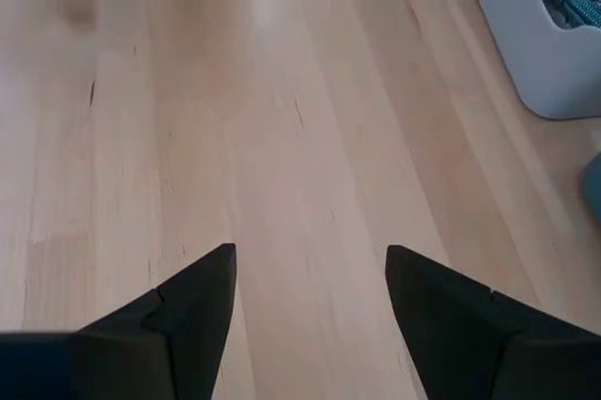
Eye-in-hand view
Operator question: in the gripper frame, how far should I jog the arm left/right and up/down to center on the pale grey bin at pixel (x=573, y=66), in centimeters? 18.3 centimeters to the right, 5.4 centimeters up
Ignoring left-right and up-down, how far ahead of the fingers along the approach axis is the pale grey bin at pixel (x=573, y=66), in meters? 0.158 meters
